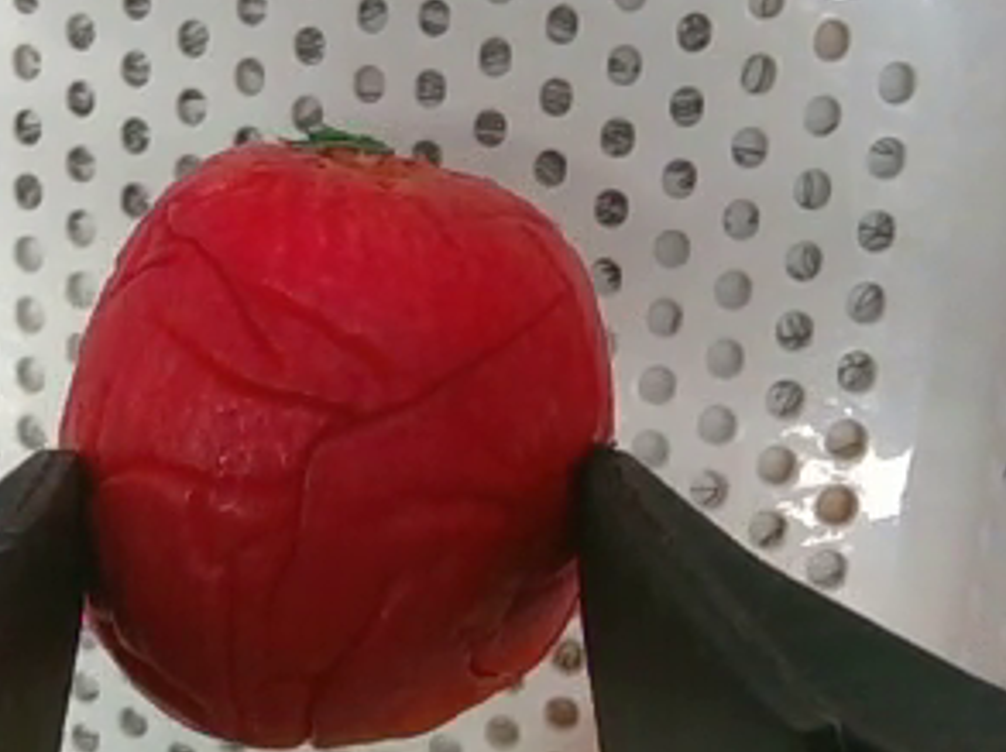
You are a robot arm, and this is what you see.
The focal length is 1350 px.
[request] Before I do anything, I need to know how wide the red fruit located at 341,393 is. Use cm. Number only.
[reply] 5.3
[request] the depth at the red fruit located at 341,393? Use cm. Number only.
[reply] 12.8
